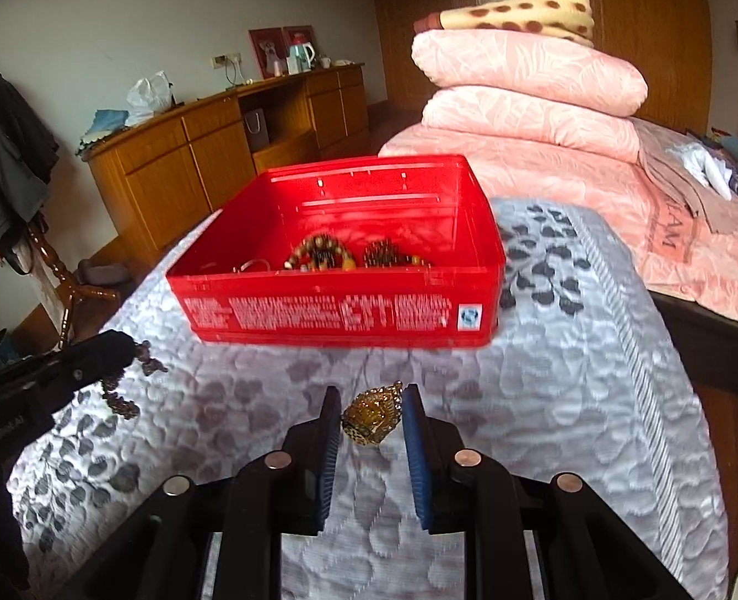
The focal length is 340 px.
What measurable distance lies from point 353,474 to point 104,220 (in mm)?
2037

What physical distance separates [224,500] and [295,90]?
8.117 ft

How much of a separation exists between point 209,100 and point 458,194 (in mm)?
1642

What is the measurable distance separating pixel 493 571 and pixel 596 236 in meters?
0.385

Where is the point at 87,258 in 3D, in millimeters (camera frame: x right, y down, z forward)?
(-1568, -245, 1400)

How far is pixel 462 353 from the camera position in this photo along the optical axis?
228 millimetres

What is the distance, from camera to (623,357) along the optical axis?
0.650ft

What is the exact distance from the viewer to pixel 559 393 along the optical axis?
0.189 meters

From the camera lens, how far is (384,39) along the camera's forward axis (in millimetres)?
3193

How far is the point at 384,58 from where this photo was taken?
11.054 feet

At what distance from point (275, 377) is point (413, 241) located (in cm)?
19.8

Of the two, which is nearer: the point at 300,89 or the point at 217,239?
the point at 217,239

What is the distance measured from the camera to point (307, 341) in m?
0.245

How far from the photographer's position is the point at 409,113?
346.3 centimetres

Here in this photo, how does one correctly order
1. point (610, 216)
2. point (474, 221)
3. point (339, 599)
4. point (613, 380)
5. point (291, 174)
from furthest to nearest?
1. point (610, 216)
2. point (291, 174)
3. point (474, 221)
4. point (613, 380)
5. point (339, 599)

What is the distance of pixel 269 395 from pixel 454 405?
12.4 cm

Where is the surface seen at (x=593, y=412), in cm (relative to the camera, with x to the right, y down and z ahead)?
(14.3, 7.0, 17.3)

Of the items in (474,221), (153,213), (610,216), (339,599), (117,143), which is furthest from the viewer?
(153,213)

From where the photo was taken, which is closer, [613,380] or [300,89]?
[613,380]

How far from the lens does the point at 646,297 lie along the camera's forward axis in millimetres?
239

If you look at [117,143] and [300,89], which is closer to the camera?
[117,143]

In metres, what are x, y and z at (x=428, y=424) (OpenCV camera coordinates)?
(0.017, 0.035, 0.089)

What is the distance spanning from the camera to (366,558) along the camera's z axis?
13.3cm
